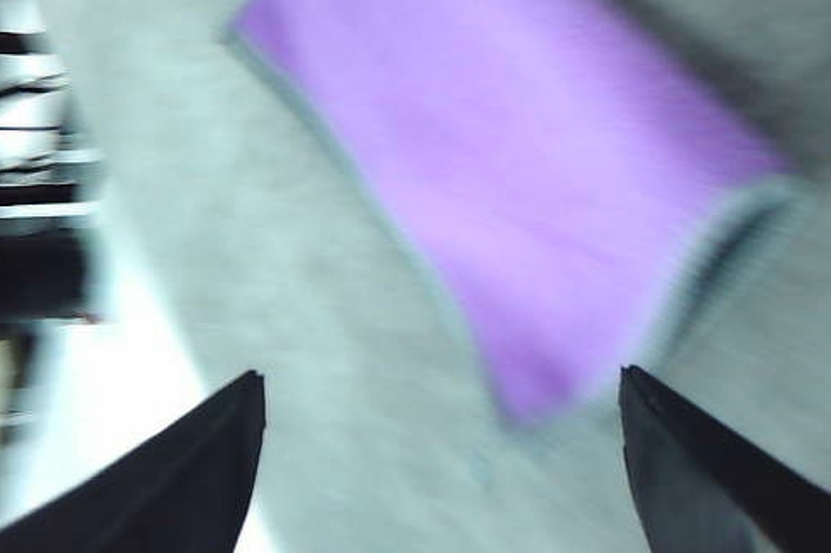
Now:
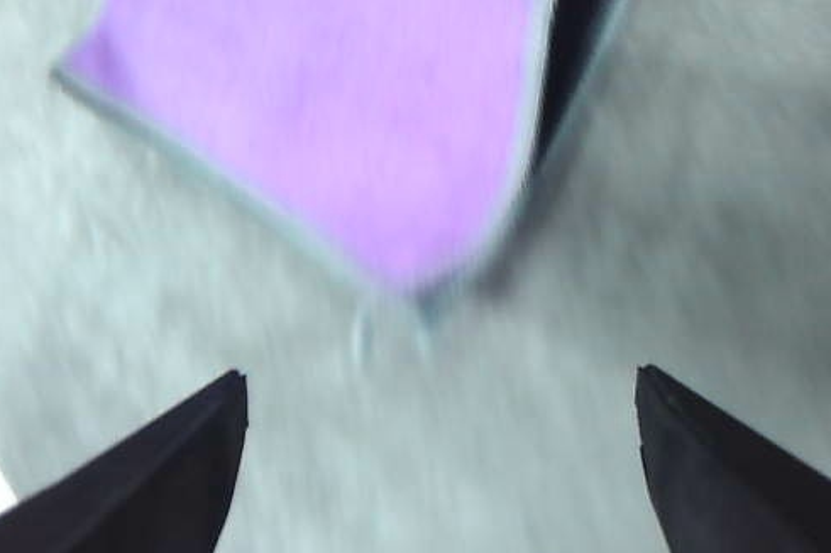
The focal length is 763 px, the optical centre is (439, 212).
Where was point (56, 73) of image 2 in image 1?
[227, 25]
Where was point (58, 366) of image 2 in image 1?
[222, 263]
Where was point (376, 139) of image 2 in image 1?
[515, 236]
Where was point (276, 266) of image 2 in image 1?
[412, 284]
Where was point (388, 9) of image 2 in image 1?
[546, 120]
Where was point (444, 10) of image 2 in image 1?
[599, 163]
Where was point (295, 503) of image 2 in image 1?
[407, 480]
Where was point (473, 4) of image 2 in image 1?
[627, 179]
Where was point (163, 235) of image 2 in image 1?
[315, 201]
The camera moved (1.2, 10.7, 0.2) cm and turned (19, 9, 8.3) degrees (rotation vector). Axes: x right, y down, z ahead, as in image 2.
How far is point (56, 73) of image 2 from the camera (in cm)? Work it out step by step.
Match in image 1: (227, 25)
Lens distortion: small
Corrected for the turn = (227, 25) rotated by (-19, -9, -8.3) degrees = (88, 321)
Parallax in y = 321 - 73 = 248 px
Pixels from centre = 321 - 212 = 109 px
Depth = (focal length * move down - pixels from centre * move ahead) / parallax = (763 * 10.7 - 109 * 0.2) / 248 = (8164.1 - 21.8) / 248 = 8142.3 / 248 = 32.8 cm
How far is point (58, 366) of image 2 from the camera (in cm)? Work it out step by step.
Match in image 1: (222, 263)
Lens distortion: small
Corrected for the turn = (222, 263) rotated by (-19, -9, -8.3) degrees = (89, 592)
Parallax in y = 592 - 366 = 226 px
Pixels from centre = 592 - 212 = 380 px
Depth = (focal length * move down - pixels from centre * move ahead) / parallax = (763 * 10.7 - 380 * 0.2) / 226 = (8164.1 - 76) / 226 = 8088.1 / 226 = 35.8 cm
